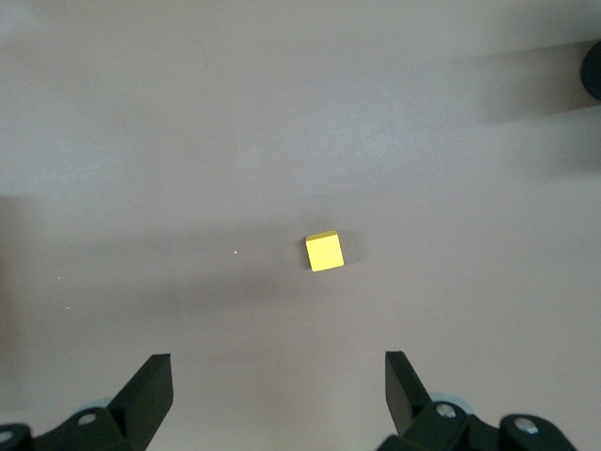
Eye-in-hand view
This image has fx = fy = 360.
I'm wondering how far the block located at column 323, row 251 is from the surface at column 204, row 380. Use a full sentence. The straight-line distance between the surface at column 204, row 380 and the block located at column 323, row 251 is 32.6 centimeters.
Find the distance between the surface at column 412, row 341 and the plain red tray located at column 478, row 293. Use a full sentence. I can't spot any plain red tray.
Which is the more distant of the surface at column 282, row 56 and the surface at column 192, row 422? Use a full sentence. Ranking the surface at column 282, row 56 and the surface at column 192, row 422 by depth, the farther comes out as the surface at column 192, row 422.
